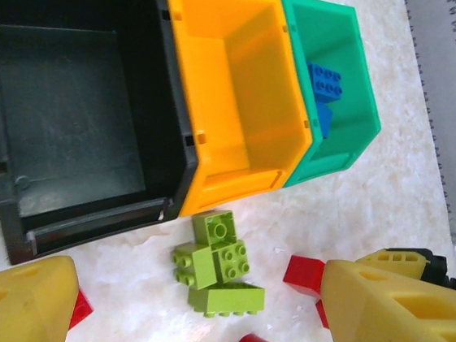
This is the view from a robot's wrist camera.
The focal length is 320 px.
Is the blue brick at <326, 80> inside a full-height crop that spans from the image's left edge to the gripper?

no

Pulling the black plastic bin at <91, 150> to centre it in the picture: is the leading edge its right or left side?

right

If the camera had to face away from the blue brick at <326, 80>, which way would it rotate, left or right?

left

